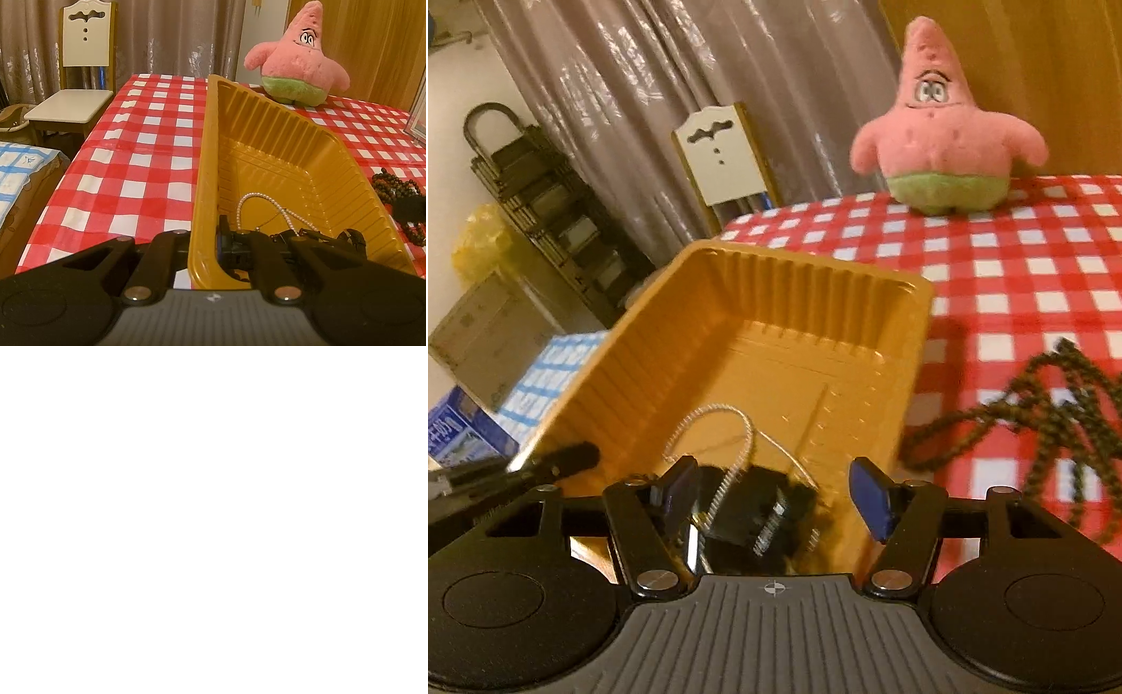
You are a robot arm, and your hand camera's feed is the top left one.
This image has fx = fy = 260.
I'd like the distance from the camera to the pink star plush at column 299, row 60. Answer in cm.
The pink star plush at column 299, row 60 has a depth from the camera of 46.6cm.

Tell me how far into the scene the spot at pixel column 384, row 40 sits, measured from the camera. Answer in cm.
The camera is separated from the spot at pixel column 384, row 40 by 52.4cm.

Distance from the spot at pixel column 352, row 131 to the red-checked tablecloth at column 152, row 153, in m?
Going straight from the red-checked tablecloth at column 152, row 153 to the spot at pixel column 352, row 131 covers 0.407m.

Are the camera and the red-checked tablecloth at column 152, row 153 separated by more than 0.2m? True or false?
True

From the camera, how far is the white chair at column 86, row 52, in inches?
In this image, the depth of the white chair at column 86, row 52 is roughly 47.9in.

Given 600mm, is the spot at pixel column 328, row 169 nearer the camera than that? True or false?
True

